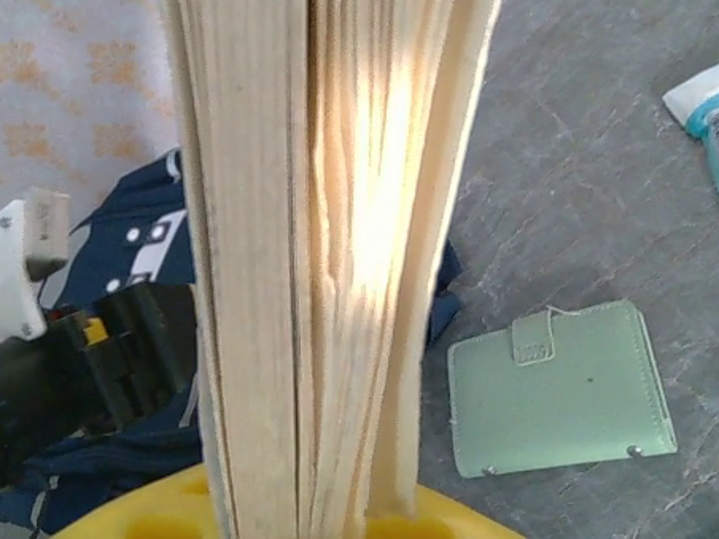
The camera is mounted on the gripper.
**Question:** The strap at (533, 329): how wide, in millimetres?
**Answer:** 21 mm

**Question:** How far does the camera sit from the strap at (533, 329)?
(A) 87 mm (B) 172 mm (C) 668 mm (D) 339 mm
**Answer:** (D)

